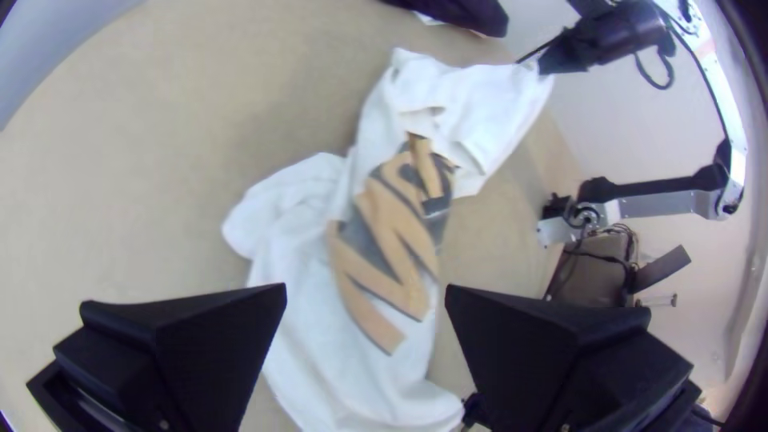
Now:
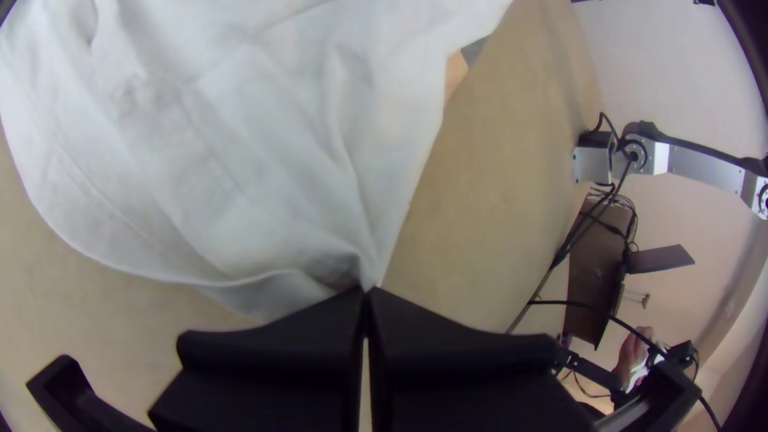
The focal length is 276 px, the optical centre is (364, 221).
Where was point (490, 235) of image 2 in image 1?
hidden
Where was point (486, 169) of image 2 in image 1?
[453, 276]
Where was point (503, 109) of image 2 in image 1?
[462, 229]
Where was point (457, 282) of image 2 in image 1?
[445, 352]
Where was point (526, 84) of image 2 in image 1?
[480, 198]
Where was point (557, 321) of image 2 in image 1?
hidden
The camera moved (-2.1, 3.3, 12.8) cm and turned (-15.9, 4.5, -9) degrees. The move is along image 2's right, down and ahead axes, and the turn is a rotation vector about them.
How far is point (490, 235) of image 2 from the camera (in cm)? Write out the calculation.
Match in image 1: hidden, so can't triangulate
Depth ≈ 22.3 cm
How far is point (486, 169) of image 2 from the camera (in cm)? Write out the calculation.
Match in image 1: (453, 276)
Lens distortion: too large to triangulate
Depth ≈ 20.5 cm
